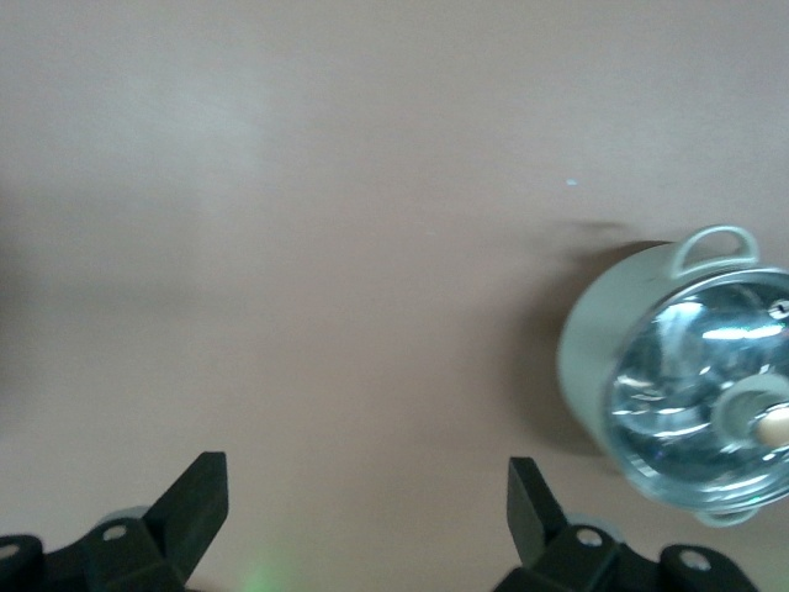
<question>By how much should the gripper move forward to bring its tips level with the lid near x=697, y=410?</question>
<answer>0.294 metres</answer>
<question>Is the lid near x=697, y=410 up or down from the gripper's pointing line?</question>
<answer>down</answer>
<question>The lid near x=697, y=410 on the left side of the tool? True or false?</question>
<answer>false</answer>
